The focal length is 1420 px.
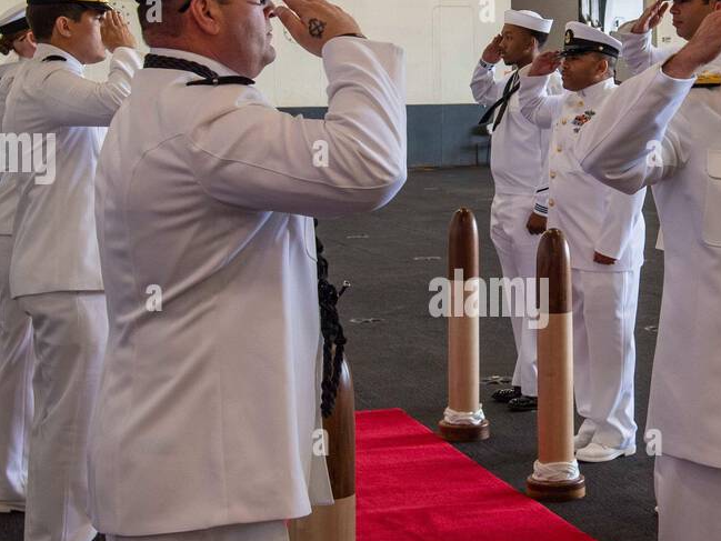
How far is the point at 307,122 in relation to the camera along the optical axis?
94.1 inches

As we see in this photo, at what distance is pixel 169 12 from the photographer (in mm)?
2592

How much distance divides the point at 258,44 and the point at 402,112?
0.95 ft

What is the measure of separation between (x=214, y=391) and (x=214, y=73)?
1.83ft

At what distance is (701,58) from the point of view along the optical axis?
8.78 feet

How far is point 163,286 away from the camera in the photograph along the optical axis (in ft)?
8.27

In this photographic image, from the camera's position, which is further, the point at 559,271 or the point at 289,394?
the point at 559,271

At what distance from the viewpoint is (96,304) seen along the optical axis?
191 inches

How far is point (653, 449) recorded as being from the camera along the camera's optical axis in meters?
3.38

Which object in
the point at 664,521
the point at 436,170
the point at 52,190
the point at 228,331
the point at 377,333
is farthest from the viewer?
the point at 436,170

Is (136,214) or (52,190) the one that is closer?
(136,214)

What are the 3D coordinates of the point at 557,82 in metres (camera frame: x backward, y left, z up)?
(-9.18, -1.27, 1.21)

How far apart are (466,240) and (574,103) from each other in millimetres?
973

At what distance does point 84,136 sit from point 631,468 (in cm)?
289

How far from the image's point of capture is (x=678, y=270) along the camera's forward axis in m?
3.10

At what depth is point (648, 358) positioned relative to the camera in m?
8.92

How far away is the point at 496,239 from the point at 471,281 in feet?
4.07

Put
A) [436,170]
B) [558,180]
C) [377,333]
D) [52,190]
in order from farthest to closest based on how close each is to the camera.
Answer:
[436,170], [377,333], [558,180], [52,190]

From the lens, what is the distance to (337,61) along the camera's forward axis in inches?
97.8

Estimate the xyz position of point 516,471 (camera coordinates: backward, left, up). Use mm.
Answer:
(-6336, -699, -906)

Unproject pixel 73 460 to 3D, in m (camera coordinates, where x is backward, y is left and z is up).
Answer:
(-4.79, 0.95, -0.63)

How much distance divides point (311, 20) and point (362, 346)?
23.2ft

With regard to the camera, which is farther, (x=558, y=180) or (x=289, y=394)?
(x=558, y=180)
